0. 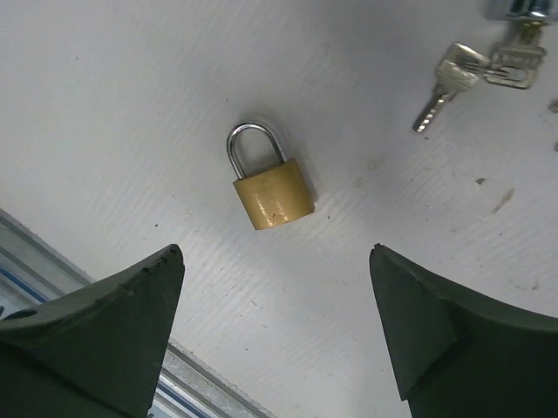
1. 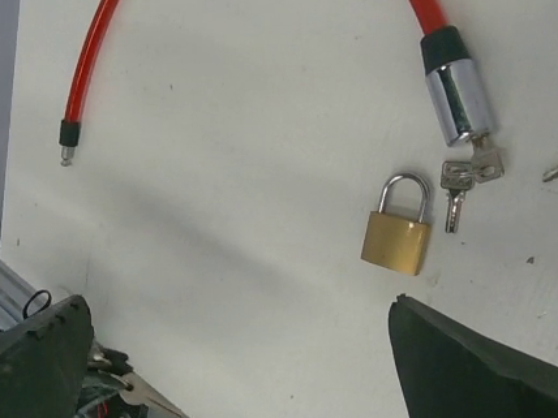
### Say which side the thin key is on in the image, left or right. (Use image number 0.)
right

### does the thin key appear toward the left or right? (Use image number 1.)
right

